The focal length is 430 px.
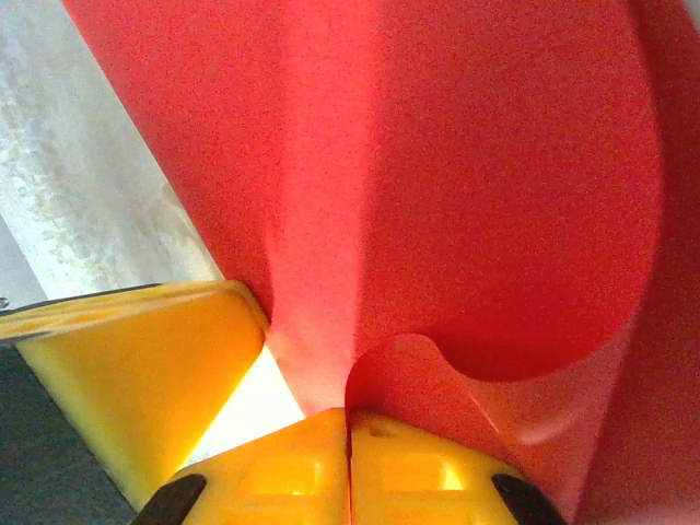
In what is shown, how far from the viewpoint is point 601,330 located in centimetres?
4.6

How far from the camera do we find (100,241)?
0.195 m

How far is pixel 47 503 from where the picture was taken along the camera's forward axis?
0.070 metres

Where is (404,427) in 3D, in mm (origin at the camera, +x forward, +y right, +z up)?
(80, 10, -30)

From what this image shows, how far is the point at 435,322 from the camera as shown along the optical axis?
0.208 ft

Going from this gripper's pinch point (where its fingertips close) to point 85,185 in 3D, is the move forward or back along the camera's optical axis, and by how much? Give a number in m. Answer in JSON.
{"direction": "forward", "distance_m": 0.079}

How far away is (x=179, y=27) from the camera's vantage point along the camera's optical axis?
78mm

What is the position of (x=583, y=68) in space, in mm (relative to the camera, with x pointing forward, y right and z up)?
(37, 20, 17)

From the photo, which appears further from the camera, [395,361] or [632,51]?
[395,361]

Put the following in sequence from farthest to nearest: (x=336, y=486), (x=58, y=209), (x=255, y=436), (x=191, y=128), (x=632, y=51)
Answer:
(x=58, y=209)
(x=255, y=436)
(x=191, y=128)
(x=336, y=486)
(x=632, y=51)

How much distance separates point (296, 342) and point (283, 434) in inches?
1.01

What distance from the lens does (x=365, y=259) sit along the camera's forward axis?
6.9 centimetres

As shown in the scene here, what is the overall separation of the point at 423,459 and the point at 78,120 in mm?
152

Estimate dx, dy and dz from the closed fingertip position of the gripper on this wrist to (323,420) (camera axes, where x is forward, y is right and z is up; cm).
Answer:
(-1.1, -0.6, 0.6)

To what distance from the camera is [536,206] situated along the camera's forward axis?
0.149 feet

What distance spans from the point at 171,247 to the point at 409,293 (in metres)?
0.094

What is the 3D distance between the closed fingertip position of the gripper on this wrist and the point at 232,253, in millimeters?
49

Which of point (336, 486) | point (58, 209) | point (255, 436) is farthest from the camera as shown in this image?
point (58, 209)

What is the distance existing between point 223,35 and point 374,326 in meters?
0.055

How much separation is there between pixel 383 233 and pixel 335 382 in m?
0.043

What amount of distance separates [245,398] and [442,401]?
0.093 metres

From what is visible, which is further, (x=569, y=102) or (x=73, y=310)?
(x=73, y=310)

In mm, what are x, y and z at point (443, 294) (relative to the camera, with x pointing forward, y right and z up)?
(60, 13, -4)

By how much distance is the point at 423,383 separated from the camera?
2.79 inches

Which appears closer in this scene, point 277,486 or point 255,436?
point 277,486

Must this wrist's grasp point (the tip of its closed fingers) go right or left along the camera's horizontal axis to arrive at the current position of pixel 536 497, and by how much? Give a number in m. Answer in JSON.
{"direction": "right", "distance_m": 0.025}

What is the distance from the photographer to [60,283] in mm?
360
